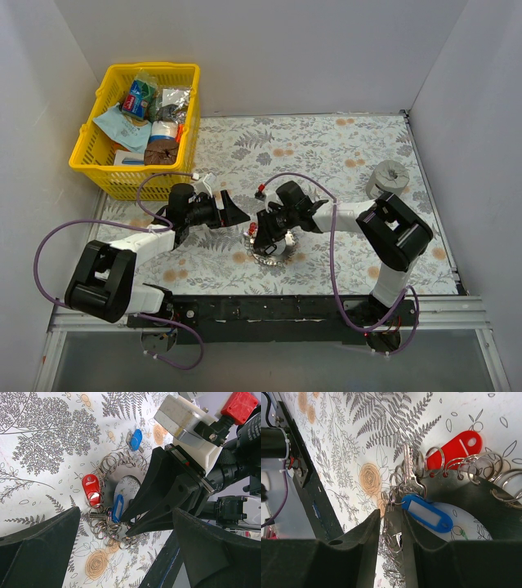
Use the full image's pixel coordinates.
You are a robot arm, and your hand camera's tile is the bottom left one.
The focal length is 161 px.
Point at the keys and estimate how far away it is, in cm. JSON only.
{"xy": [92, 490], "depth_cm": 21.6}
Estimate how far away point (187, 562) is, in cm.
11.3
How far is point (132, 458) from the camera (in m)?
0.290
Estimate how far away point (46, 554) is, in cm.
8.8
